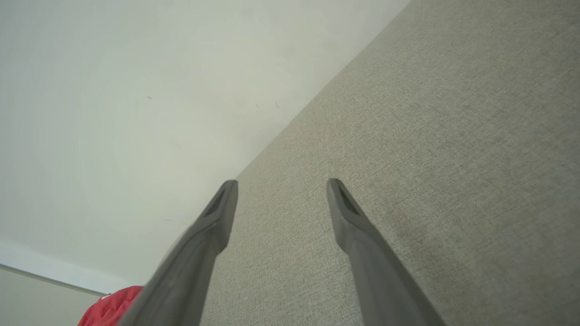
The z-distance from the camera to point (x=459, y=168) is 13.8 cm.
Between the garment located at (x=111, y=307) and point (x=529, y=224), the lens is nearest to point (x=529, y=224).
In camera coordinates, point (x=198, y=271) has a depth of 6.9 cm.
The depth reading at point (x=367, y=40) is 46.9 cm.
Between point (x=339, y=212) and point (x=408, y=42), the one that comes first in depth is point (x=339, y=212).
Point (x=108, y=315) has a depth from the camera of 44.1 cm.
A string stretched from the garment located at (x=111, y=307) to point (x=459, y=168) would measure 65.3 cm.
